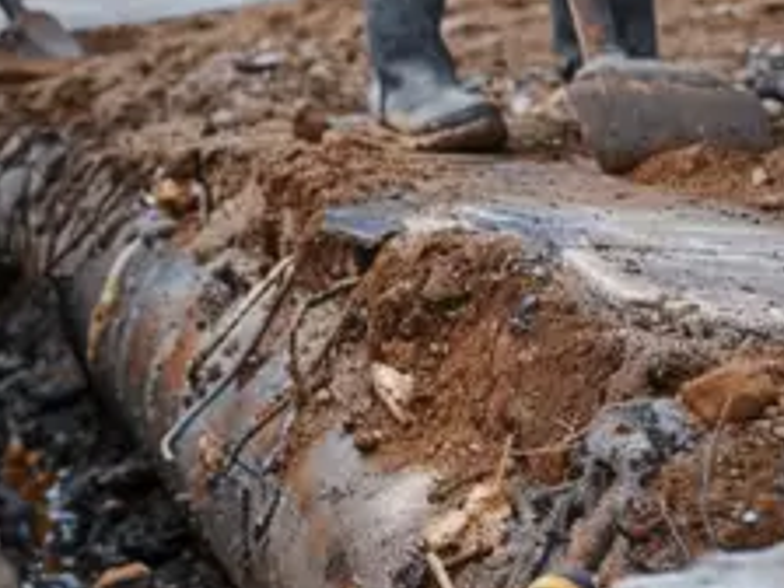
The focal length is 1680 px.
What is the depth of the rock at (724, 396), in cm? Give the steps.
Edge pixels: (680, 392), (780, 392)
True size ≈ 10.7 cm
Size in pixels = 780 − 680 = 100 px
Depth = focal length × true size ÷ size in pixels = 1680 × 10.7 ÷ 100 = 179.8 cm
